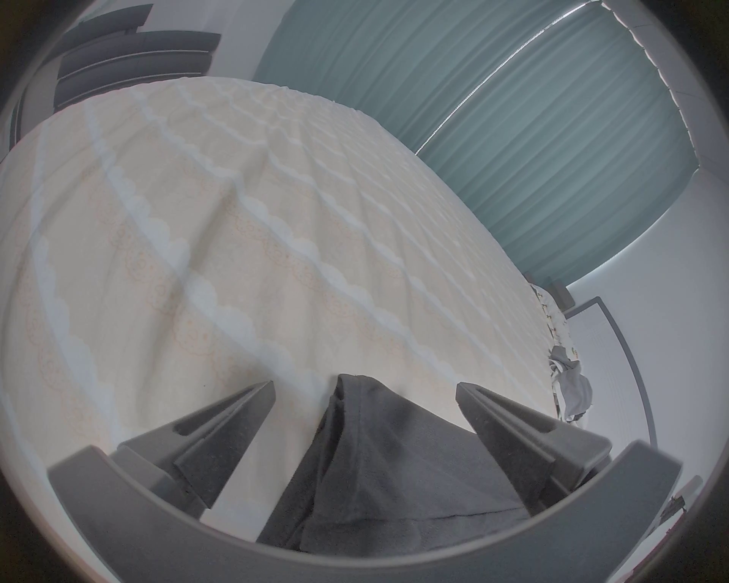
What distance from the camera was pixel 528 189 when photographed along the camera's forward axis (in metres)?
1.02

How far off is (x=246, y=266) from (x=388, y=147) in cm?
66.8

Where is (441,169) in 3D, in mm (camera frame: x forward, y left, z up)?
(1195, -549, 856)

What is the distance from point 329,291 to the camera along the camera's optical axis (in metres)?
0.14

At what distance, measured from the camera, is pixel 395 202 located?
29.9 cm

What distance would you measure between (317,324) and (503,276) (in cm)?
69.1

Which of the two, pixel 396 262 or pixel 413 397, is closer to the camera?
pixel 413 397

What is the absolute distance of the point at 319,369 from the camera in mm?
108

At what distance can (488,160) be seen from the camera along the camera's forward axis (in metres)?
1.03

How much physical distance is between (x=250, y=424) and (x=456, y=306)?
25.1cm

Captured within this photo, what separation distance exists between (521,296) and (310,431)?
88.1 centimetres

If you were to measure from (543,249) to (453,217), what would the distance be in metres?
1.37

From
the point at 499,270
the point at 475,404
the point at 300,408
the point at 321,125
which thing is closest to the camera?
the point at 475,404

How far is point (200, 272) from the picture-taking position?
0.292 feet

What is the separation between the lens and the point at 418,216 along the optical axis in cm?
33.5

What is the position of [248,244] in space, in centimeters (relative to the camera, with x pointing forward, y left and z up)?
(11.7, 7.5, 3.1)

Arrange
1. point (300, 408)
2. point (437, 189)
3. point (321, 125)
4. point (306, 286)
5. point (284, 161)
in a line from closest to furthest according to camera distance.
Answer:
point (300, 408) → point (306, 286) → point (284, 161) → point (321, 125) → point (437, 189)

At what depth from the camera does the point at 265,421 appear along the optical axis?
7.9cm

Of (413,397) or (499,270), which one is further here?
(499,270)

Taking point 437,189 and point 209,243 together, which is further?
point 437,189

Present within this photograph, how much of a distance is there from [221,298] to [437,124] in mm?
1545

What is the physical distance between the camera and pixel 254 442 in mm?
71

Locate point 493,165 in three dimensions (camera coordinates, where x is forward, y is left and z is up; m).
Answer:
(1.037, -0.881, 0.851)
